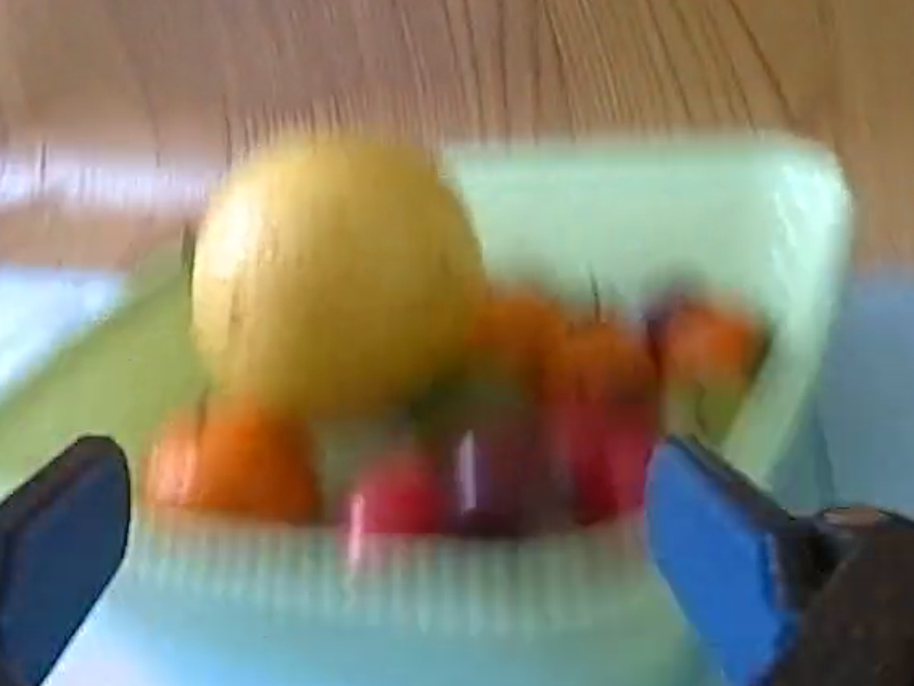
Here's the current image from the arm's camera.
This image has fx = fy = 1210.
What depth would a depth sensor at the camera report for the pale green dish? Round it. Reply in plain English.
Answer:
13 inches from the camera.
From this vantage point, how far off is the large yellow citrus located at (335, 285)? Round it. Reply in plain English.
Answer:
That's 10 inches.
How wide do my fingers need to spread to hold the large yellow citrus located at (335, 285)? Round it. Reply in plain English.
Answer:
Approximately 3 inches.
